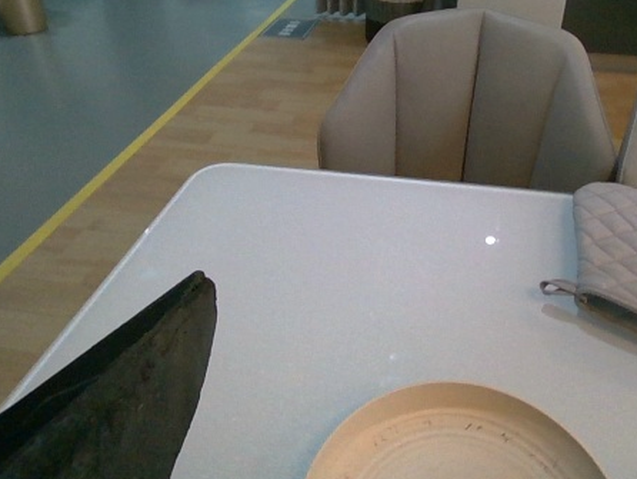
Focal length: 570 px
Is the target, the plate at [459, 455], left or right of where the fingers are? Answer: Right.
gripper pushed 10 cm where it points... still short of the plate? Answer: Yes.
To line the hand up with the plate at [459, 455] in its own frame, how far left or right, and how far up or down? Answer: Right 4.2 cm, down 33.8 cm.
